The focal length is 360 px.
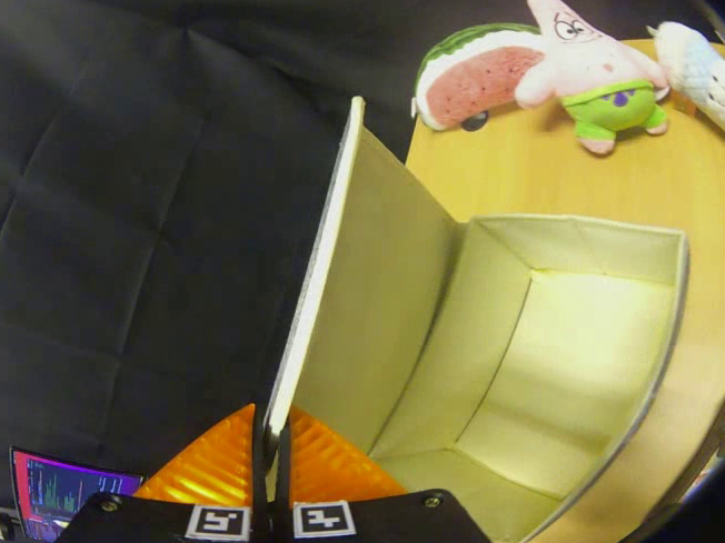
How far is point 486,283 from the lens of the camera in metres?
0.327

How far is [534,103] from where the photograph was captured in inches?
14.38

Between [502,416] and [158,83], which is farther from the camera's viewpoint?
[158,83]

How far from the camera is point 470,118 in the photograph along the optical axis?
552 mm

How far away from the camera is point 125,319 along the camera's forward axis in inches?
26.87

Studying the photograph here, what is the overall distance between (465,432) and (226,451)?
1.138ft

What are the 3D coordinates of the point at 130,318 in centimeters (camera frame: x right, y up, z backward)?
(-51.0, -12.7, -69.0)

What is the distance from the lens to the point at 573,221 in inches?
9.70

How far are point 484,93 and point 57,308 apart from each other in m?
0.936

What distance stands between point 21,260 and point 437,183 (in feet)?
2.787

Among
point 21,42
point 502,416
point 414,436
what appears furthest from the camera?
point 21,42

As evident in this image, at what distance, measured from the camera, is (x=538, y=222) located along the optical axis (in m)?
0.274

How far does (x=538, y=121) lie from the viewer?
45.3 cm

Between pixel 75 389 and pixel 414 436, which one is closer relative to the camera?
pixel 414 436

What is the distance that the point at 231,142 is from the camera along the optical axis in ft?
2.574

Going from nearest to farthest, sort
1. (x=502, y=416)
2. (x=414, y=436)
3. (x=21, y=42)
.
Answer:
1. (x=414, y=436)
2. (x=502, y=416)
3. (x=21, y=42)

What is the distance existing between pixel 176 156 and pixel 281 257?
39.0cm

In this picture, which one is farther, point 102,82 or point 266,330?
point 266,330

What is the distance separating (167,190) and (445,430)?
75.2 cm

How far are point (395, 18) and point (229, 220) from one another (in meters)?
0.646

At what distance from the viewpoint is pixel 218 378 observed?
840 mm

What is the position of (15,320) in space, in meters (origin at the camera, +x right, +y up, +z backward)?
(-0.736, -0.136, -0.517)

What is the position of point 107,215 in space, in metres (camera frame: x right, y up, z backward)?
(-0.537, 0.139, -0.633)
